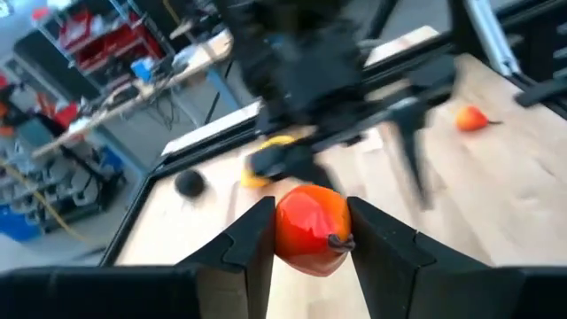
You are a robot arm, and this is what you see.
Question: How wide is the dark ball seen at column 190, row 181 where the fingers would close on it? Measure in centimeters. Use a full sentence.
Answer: In reality, the dark ball seen at column 190, row 181 is 5.8 centimetres wide.

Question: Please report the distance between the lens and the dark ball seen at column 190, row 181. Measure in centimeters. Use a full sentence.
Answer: From the viewpoint of this photo, the dark ball seen at column 190, row 181 is 56.3 centimetres away.

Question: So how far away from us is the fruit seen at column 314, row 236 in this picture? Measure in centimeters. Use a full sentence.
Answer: In this image, the depth of the fruit seen at column 314, row 236 is roughly 8.9 centimetres.

